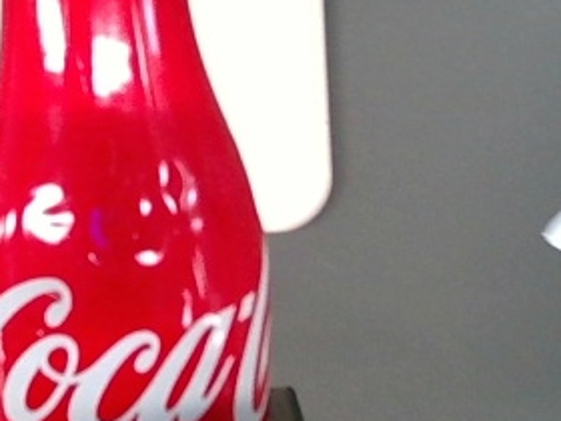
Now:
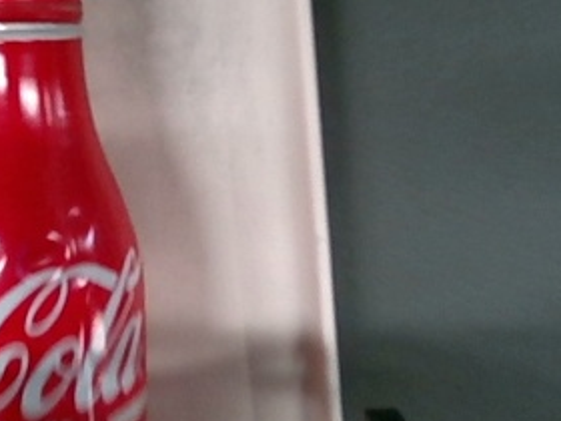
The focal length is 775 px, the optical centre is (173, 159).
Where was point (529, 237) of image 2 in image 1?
[415, 7]
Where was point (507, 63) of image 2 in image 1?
out of view
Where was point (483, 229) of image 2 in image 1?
[393, 4]
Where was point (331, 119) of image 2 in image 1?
out of view
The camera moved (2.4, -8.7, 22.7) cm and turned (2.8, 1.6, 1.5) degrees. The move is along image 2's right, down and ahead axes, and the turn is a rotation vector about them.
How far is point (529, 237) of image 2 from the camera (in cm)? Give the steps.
Same point in image 1: (415, 7)
Lens distortion: small
With the camera's turn undone = (415, 7) rotated by (-2.8, -1.6, -1.5) degrees = (386, 41)
Parallax in y = 41 - 237 = -196 px
Pixels from centre = 41 - 159 = -118 px
Depth = (focal length * move down - pixels from centre * move ahead) / parallax = (775 * (-8.7) - (-118) * 22.7) / (-196) = (-6742.5 - (-2678.6)) / (-196) = -4063.9 / (-196) = 20.7 cm
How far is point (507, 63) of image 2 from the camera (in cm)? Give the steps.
Same point in image 1: out of view, so can't triangulate
Estimated depth ~ 20.3 cm
